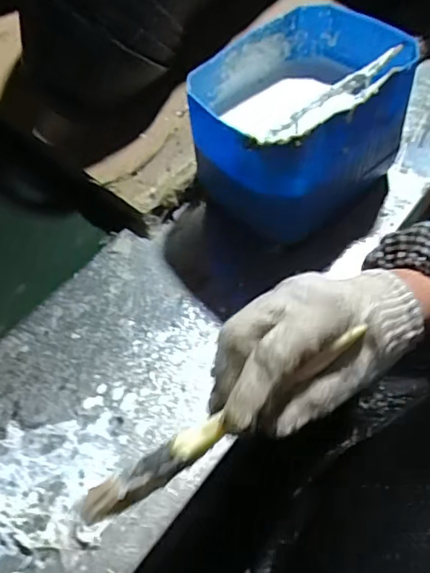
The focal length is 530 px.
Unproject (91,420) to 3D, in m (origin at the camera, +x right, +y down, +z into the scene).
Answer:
(-0.096, 0.105, 0.417)

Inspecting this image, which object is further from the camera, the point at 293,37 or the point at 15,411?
the point at 293,37

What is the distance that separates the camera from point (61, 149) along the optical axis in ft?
1.928

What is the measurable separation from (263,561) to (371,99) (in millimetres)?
426

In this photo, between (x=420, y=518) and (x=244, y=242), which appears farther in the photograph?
(x=244, y=242)

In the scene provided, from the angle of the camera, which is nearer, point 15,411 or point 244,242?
point 15,411

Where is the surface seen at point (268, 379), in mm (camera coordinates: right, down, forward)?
(27, 47, 267)

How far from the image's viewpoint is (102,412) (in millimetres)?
420

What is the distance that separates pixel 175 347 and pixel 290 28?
0.331 m

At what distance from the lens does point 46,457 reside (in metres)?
0.403

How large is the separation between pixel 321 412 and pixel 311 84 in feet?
1.243

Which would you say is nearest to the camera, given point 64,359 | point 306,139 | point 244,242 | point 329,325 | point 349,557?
point 329,325

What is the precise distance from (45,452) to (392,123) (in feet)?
1.304

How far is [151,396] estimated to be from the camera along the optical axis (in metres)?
0.425

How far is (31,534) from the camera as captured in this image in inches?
14.56

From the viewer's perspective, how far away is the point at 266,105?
1.767ft

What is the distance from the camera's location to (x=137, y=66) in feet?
1.771

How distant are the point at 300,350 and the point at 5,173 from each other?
47.2cm

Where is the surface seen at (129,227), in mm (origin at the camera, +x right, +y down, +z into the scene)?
(-86, -59, 541)

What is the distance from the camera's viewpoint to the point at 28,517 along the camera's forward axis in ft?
1.234

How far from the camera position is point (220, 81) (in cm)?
50.7

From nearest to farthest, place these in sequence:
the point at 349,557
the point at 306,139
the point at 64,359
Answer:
the point at 349,557
the point at 306,139
the point at 64,359

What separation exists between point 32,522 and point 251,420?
0.206 meters
